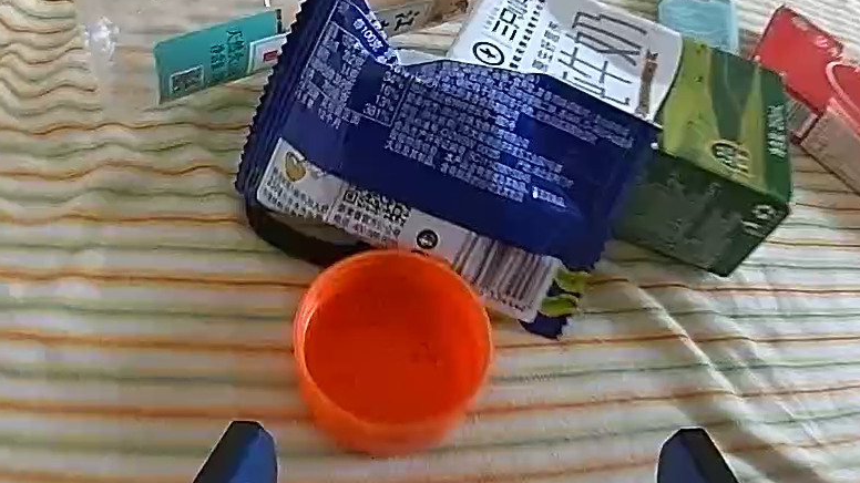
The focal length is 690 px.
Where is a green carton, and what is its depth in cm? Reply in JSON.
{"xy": [714, 161], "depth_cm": 18.1}
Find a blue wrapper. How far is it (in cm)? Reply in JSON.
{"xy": [448, 139], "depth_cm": 16.4}
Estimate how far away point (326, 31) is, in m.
0.161
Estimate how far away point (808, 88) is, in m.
0.251
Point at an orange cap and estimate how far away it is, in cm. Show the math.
Pixel: (392, 362)
Edge pixels: (295, 370), (492, 331)
Size in the image = sqrt((492 - 295)^2 + (370 - 331)^2) = 201 px
Real size ≈ 4.8 cm
Distance from the camera = focal length * real size / size in the image = 690 * 4.8 / 201 = 16.5 cm
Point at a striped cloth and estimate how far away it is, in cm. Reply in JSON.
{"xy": [104, 338], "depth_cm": 16.0}
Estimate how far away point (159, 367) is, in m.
0.161
